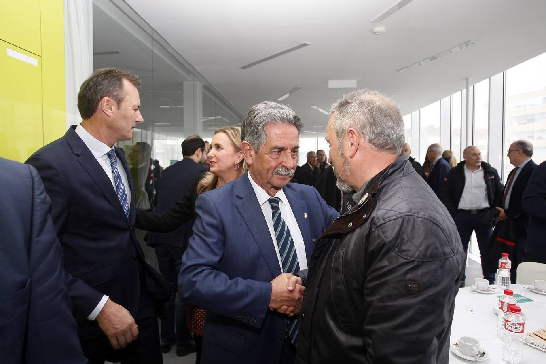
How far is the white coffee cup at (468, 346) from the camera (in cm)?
145.4
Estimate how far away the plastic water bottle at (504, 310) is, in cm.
164.3
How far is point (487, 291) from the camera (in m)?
2.277
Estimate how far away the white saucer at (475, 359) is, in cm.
145.0
